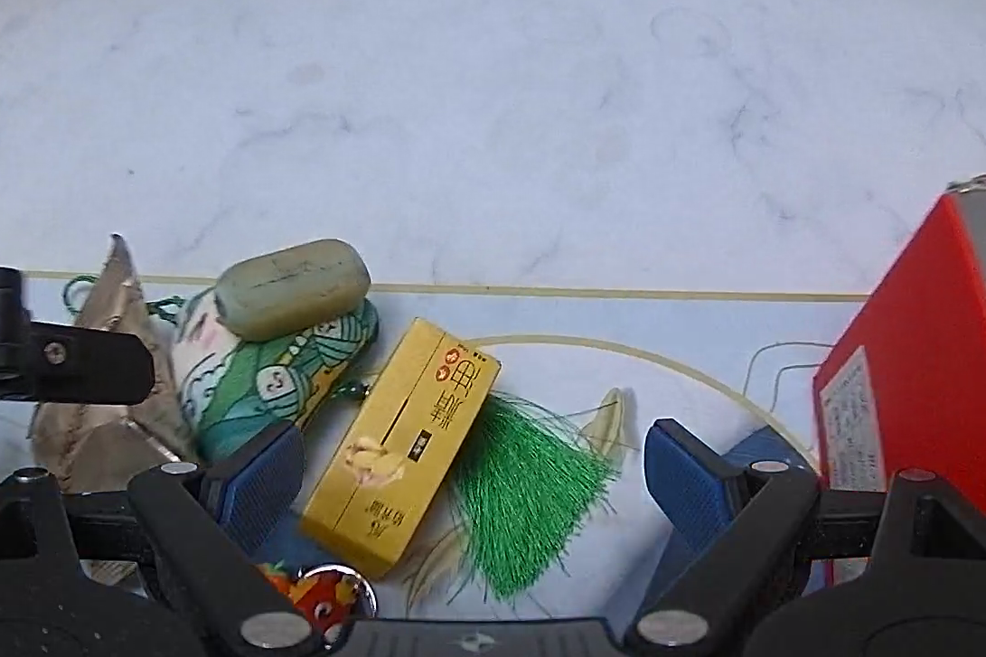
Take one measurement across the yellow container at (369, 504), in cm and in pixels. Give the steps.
True size ≈ 3.0 cm
Edges: (353, 423), (445, 475)
Size in the image = sqrt((445 - 353)^2 + (475 - 423)^2) = 106 px
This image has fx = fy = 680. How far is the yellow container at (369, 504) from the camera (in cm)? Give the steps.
Distance = focal length * true size / size in the image = 680 * 3.0 / 106 = 19.2 cm
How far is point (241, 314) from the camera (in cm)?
19.4
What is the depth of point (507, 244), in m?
0.269
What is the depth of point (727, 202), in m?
0.274
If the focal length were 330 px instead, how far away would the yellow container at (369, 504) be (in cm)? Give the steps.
Distance = focal length * true size / size in the image = 330 * 3.0 / 106 = 9.3 cm
